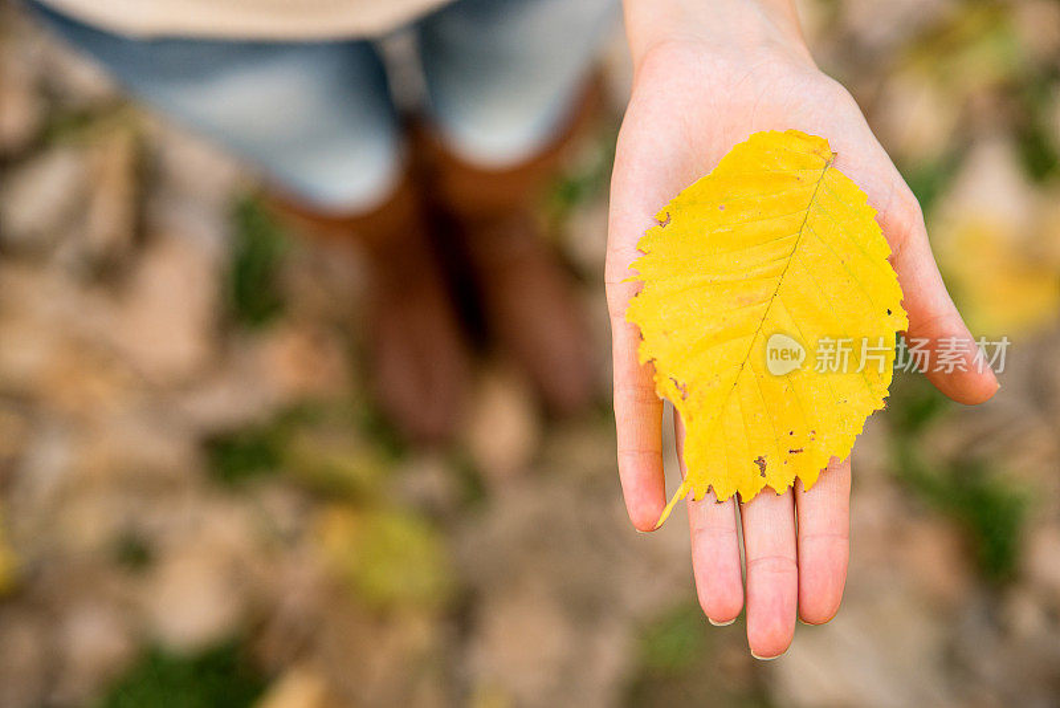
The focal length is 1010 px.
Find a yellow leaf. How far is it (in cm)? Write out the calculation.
Pixel: (767, 316)
Edges: (749, 499), (778, 133)
Apparent span = √((778 - 749)² + (499 - 133)²) = 367 px
Physical span ≈ 10.8 cm
Distance from the camera = focal length × physical span / apparent span = 1010 × 10.8 / 367 = 29.7 cm
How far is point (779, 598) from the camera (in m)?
0.289
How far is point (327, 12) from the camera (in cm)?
36.7
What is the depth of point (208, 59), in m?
0.381
